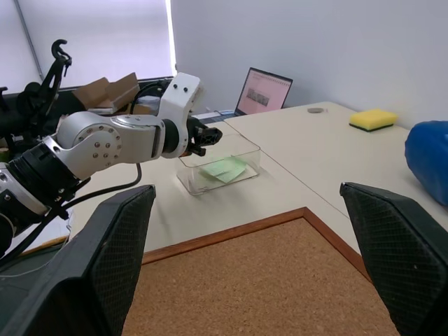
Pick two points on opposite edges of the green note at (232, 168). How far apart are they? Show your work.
Actual size ≈ 7.6 cm
Opposite edges: (211, 176), (246, 164)
Size in pixels = √((246 − 211)² + (176 − 164)²) = 37 px
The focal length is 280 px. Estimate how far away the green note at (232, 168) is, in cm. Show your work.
Distance from the camera = focal length × actual size ÷ size in pixels = 280 × 7.6 ÷ 37 = 57.5 cm
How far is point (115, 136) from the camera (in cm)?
29.9
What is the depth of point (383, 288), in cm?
7.7
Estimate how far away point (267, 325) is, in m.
0.255
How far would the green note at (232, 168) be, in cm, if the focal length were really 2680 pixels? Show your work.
Distance from the camera = focal length × actual size ÷ size in pixels = 2680 × 7.6 ÷ 37 = 550.5 cm
